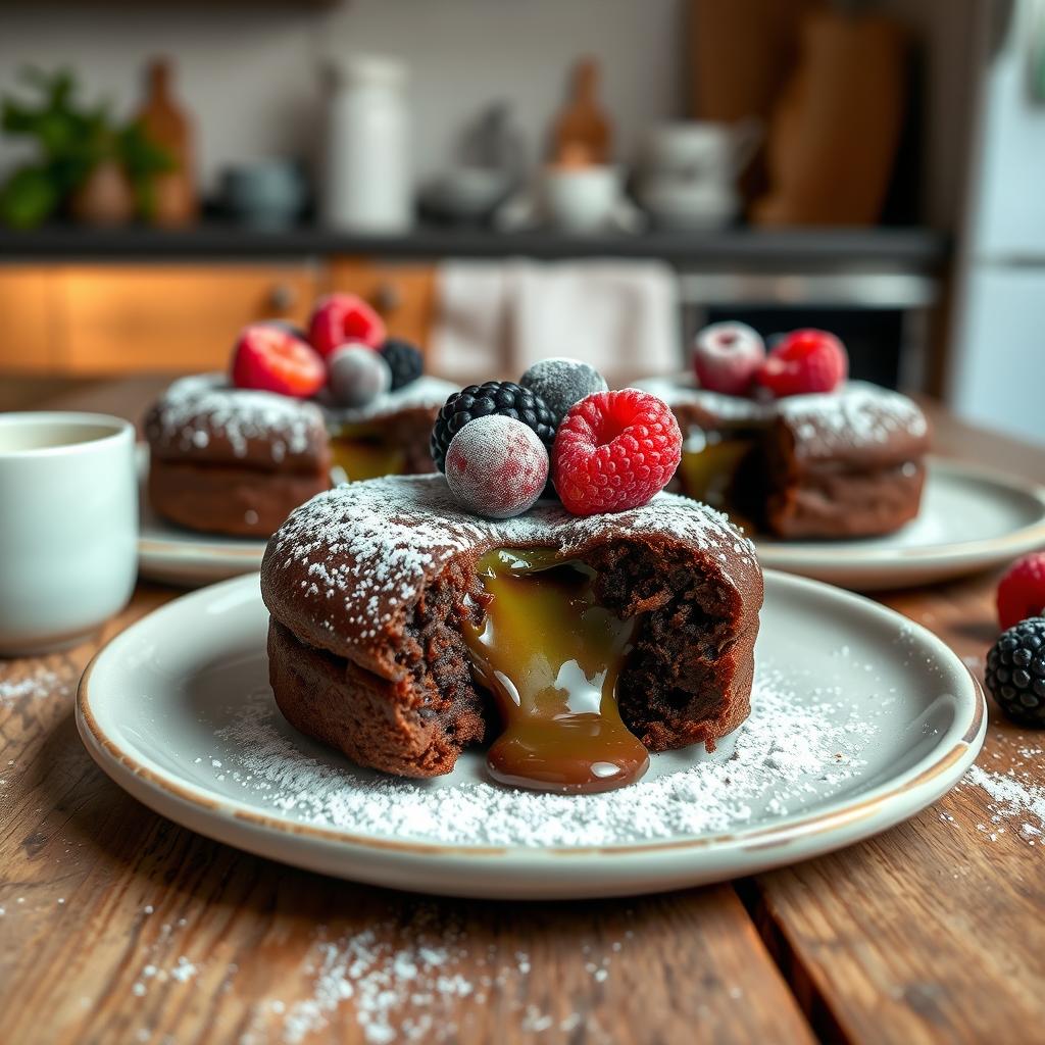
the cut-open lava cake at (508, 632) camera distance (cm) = 32
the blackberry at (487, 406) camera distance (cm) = 34
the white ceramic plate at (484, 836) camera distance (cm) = 28
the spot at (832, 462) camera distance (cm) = 45
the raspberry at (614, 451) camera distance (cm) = 32
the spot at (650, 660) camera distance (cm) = 33
